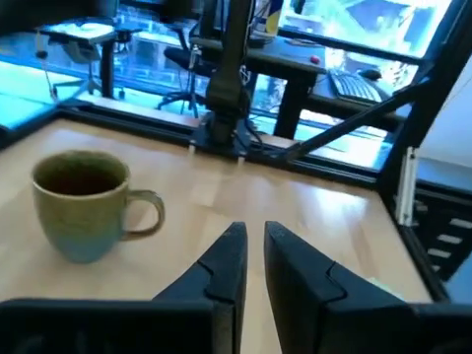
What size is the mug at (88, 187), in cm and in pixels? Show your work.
Real size ≈ 12.2 cm
Edge pixels: (71, 150), (115, 243)
Apparent size = √((115 - 71)² + (243 - 150)²) = 103 px
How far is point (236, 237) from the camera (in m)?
0.090
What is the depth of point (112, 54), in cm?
208.2
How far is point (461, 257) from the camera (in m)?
0.692
